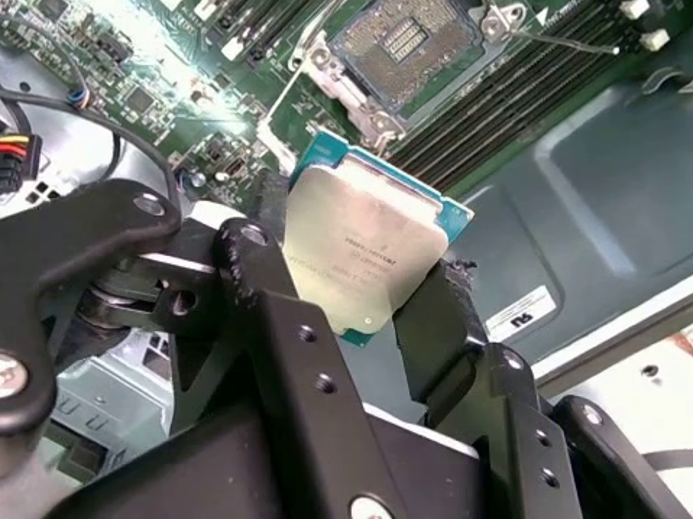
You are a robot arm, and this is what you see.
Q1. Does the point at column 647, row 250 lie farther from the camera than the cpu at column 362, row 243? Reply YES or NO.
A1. YES.

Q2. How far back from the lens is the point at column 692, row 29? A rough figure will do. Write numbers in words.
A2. Twenty-nine centimetres.

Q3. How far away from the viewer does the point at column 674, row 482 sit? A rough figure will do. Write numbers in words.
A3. Thirty-five centimetres.

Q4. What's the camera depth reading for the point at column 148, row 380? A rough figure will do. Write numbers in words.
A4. Thirty-one centimetres.

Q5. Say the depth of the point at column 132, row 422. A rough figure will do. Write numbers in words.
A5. Thirty-two centimetres.

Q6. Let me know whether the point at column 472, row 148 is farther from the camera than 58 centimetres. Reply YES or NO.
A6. NO.

